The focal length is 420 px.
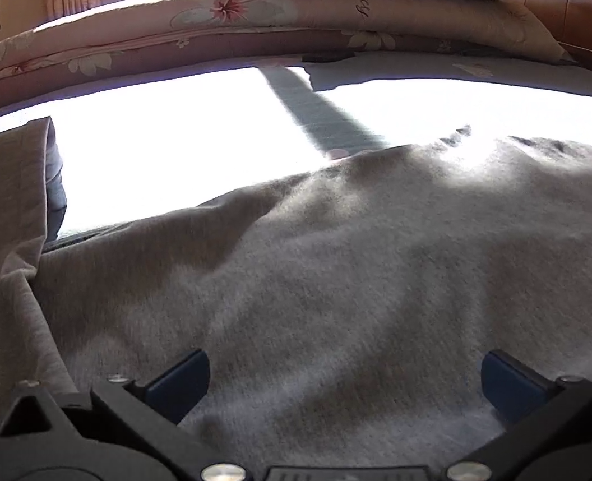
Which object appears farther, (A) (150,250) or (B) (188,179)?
(B) (188,179)

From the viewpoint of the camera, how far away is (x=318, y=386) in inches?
5.96

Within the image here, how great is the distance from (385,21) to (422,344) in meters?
0.962

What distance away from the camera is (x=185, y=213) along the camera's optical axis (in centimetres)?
24.0

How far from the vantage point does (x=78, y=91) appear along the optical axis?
81.5 cm

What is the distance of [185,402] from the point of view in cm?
12.2

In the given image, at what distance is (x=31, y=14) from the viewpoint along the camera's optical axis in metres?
1.935

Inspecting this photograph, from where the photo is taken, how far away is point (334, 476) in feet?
0.195

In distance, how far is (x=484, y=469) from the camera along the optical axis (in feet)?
0.186

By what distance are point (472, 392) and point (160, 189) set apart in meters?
0.258

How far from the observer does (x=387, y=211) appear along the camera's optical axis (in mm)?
252

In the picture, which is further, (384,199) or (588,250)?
(384,199)

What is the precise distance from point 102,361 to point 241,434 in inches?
2.83

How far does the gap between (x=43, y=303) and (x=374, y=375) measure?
0.159 meters

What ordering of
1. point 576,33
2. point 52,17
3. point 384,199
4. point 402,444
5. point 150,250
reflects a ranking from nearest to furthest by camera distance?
point 402,444 → point 150,250 → point 384,199 → point 576,33 → point 52,17

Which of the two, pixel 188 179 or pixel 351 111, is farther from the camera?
pixel 351 111

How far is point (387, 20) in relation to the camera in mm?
912

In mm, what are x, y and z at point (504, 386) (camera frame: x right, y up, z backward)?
(64, -46, -113)

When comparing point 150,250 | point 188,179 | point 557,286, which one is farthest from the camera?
point 188,179

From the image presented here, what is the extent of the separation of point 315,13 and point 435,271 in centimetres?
90.2

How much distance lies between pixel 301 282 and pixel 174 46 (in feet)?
3.078

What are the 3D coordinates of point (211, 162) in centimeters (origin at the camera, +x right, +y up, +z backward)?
(-7.3, 6.7, -35.0)

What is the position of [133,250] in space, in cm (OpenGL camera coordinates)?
(-8.7, -0.5, -21.2)
